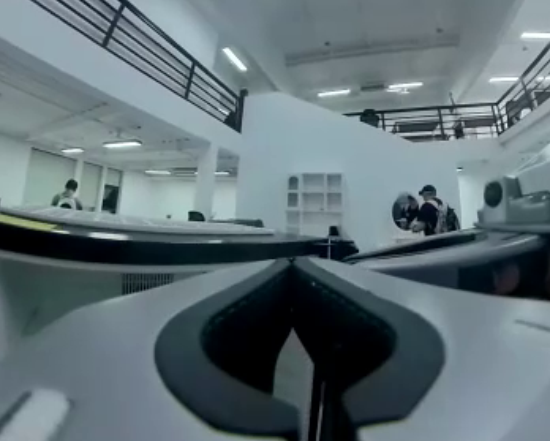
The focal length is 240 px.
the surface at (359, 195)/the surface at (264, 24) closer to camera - The surface at (359, 195).
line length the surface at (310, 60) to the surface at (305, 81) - 1.15 metres.
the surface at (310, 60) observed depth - 6.15 metres.
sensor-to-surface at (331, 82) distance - 7.27 metres.
